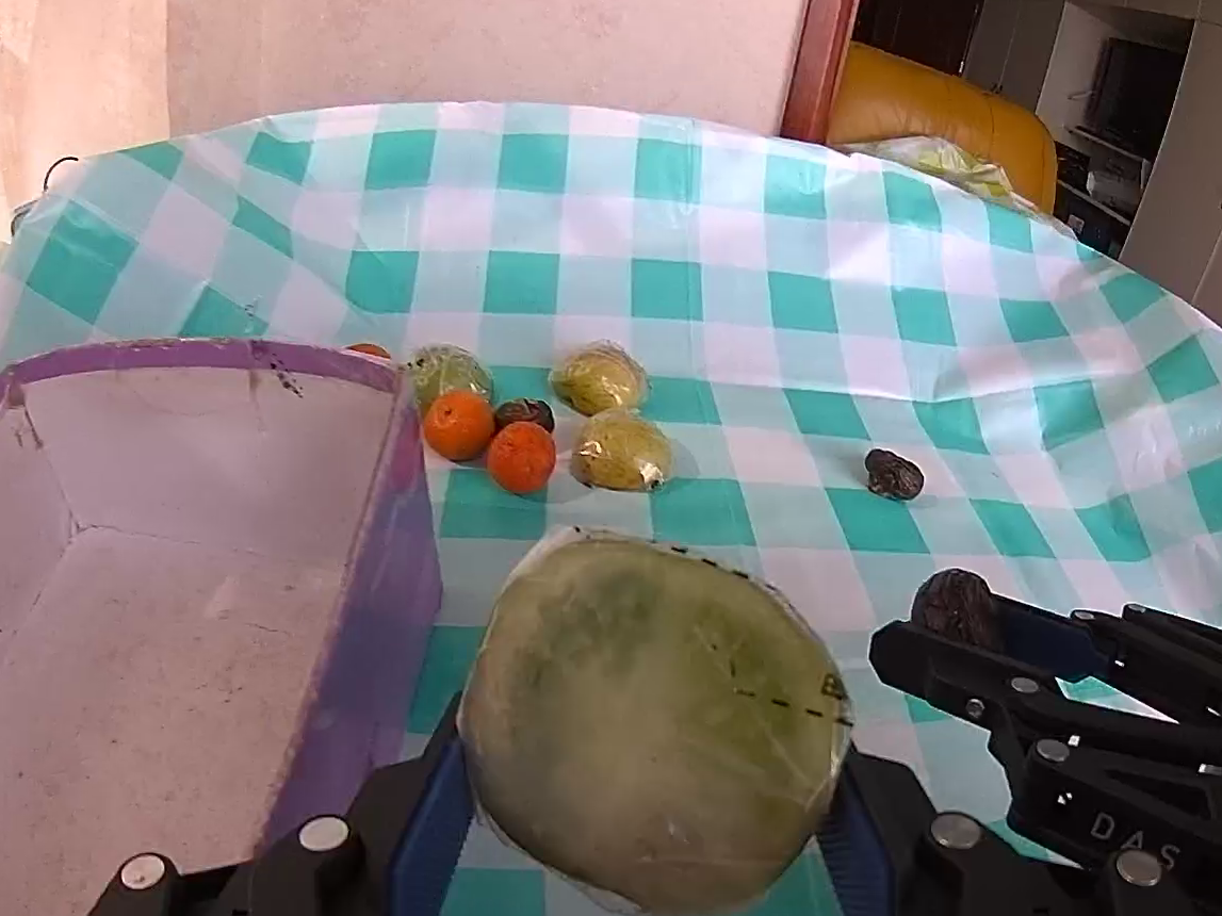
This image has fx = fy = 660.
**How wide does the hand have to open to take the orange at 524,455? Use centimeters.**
3.6 centimeters

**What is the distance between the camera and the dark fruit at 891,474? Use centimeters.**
39.2 centimeters

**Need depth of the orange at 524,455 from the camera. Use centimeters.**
34.5 centimeters

